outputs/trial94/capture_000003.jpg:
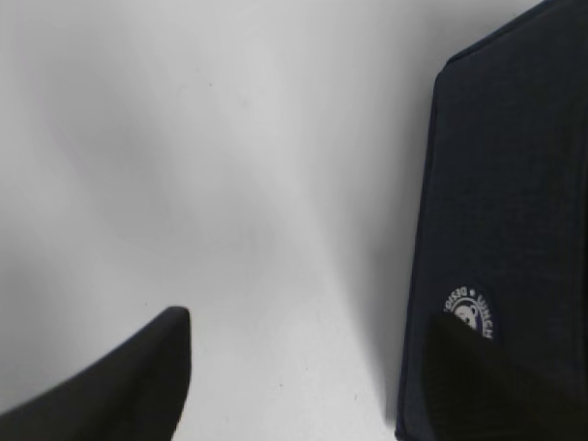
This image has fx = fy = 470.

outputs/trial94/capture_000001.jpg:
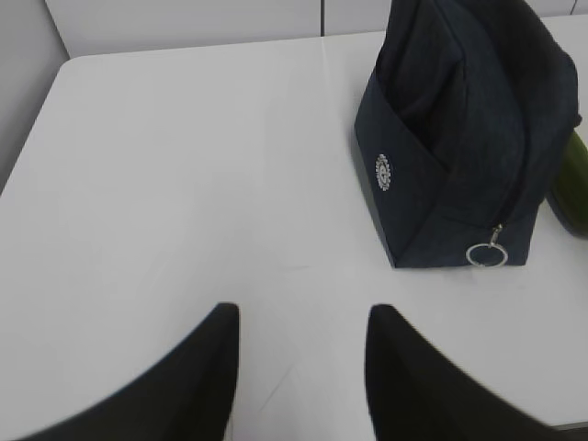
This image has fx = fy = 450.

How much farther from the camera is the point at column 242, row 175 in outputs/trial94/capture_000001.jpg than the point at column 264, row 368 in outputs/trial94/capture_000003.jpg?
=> 22.0 cm
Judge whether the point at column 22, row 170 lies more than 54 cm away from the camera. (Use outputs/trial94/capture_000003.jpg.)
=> no
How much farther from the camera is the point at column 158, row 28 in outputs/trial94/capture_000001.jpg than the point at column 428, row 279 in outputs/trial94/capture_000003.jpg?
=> 39.4 cm
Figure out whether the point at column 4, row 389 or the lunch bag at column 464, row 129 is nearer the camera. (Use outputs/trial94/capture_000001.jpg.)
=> the lunch bag at column 464, row 129
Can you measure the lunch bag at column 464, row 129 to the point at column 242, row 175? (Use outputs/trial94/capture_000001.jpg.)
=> 26.0 cm
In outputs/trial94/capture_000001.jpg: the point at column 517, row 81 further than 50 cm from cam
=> no
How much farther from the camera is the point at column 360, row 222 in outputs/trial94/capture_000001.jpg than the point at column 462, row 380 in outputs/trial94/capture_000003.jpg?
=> 35.2 cm
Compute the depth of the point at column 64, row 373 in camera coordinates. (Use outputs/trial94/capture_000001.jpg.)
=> 36.0 cm
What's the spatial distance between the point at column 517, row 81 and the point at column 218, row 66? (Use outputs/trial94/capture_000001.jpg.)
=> 44.1 cm
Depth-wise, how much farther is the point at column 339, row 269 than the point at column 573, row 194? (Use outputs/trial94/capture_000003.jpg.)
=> 11.1 cm
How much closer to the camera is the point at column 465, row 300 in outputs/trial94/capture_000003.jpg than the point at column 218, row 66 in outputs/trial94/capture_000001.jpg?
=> 41.7 cm
